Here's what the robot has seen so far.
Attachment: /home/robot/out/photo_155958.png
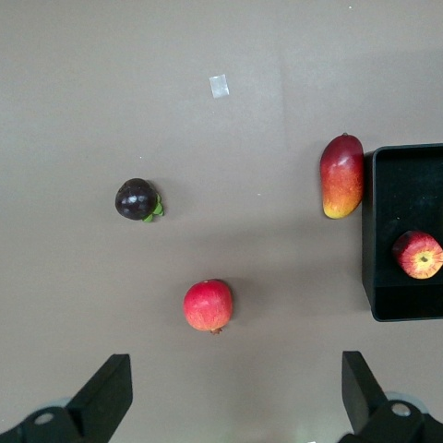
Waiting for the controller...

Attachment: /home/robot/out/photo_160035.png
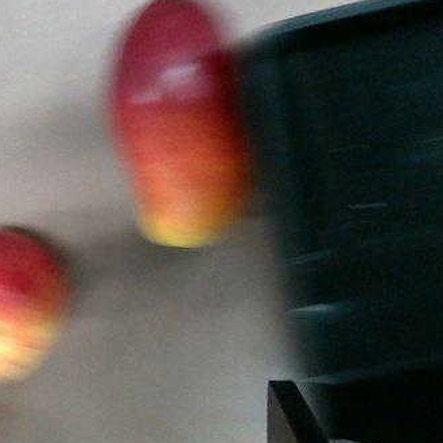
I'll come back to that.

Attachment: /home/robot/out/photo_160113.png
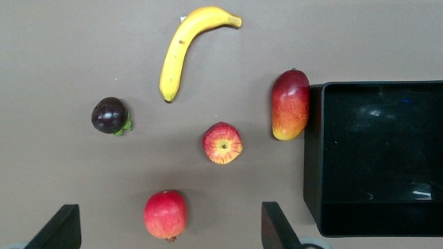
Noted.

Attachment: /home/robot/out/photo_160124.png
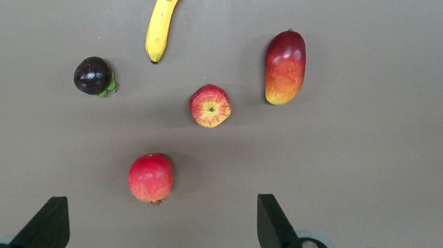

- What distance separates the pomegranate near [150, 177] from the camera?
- 516 mm.
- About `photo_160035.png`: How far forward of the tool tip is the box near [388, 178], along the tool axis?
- 125 mm.
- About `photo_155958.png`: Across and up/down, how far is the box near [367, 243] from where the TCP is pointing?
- 165 mm right, then 5 mm up.
